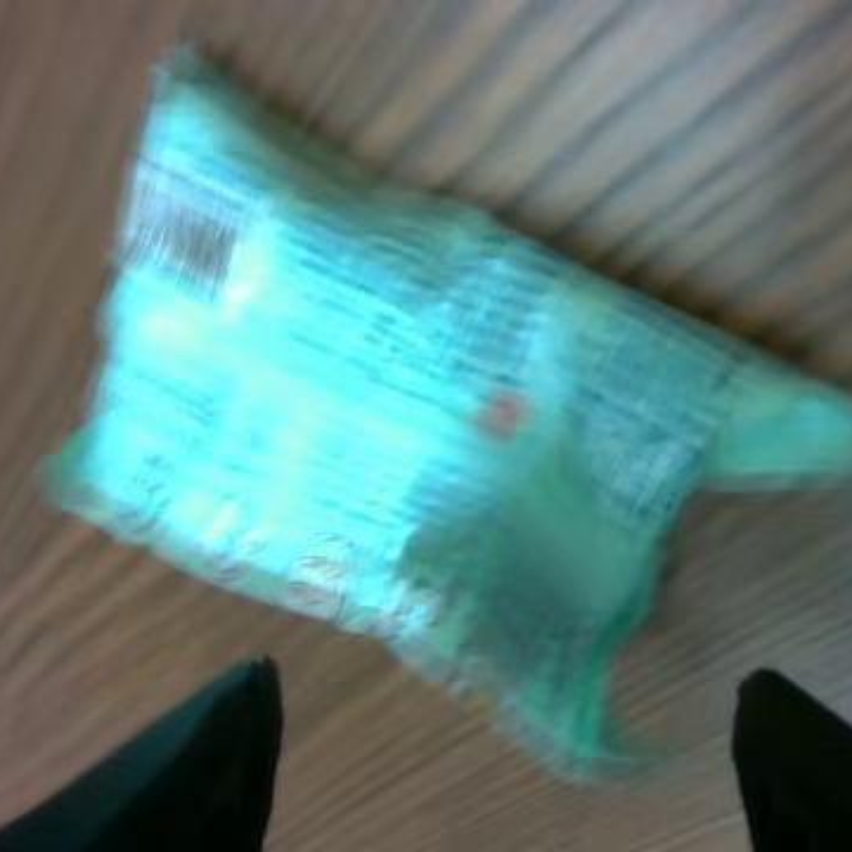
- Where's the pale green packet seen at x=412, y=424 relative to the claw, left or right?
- Left
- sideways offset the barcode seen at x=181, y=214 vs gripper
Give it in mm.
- Left: 53 millimetres
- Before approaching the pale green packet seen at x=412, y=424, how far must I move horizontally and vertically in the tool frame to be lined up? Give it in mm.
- Left: 15 millimetres, up: 20 millimetres
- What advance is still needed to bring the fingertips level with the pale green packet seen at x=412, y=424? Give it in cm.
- 3.9 centimetres
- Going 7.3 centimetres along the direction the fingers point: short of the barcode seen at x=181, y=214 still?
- No
